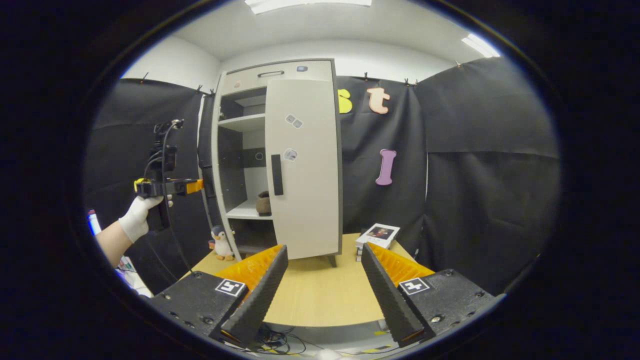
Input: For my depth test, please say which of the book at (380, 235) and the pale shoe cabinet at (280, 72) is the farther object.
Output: book
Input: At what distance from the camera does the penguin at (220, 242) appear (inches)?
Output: 26.7
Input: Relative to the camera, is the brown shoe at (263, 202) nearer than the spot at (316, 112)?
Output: nope
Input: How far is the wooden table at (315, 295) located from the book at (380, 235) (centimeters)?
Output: 52.1
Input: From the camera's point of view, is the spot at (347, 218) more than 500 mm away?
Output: yep
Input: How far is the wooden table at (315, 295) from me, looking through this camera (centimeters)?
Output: 48.1
